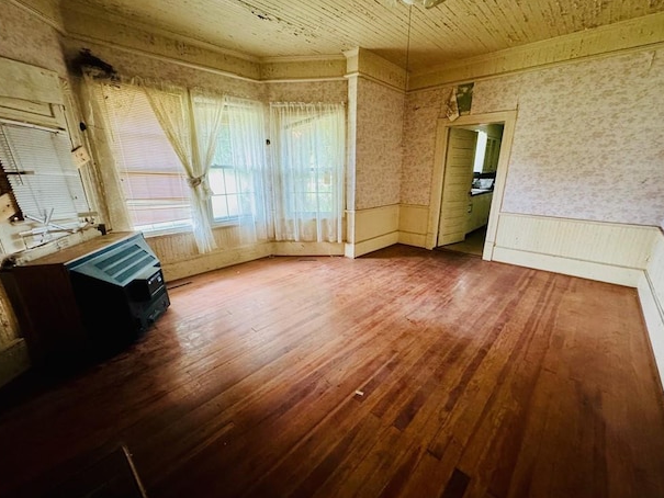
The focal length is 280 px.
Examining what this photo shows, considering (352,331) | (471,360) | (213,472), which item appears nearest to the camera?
(213,472)

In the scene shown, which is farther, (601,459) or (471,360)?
(471,360)

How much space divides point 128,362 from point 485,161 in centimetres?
735

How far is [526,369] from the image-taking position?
1.91 m

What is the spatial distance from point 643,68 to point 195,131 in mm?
4889

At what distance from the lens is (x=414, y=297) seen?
3002 mm

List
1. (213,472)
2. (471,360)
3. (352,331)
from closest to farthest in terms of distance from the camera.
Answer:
(213,472)
(471,360)
(352,331)

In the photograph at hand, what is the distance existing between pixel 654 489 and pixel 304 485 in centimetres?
155

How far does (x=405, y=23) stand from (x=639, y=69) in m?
2.47

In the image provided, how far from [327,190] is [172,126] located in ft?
6.67

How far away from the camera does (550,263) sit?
3642 mm

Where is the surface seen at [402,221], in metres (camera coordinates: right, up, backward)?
(1.30, 0.51, -5.05)

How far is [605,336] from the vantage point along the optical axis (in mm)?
2273

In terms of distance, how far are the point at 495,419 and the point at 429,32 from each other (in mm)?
3756

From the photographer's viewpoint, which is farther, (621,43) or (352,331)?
(621,43)

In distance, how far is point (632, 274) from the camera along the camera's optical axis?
3.12m

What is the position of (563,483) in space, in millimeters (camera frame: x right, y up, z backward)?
(1046, -1057, -1205)

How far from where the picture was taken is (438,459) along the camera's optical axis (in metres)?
1.32

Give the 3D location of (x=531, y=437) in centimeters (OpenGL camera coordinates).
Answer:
(106, -100, -142)

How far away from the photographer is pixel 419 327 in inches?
95.7

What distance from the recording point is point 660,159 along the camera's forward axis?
2.83m

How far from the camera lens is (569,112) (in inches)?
127

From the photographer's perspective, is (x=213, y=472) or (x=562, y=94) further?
(x=562, y=94)
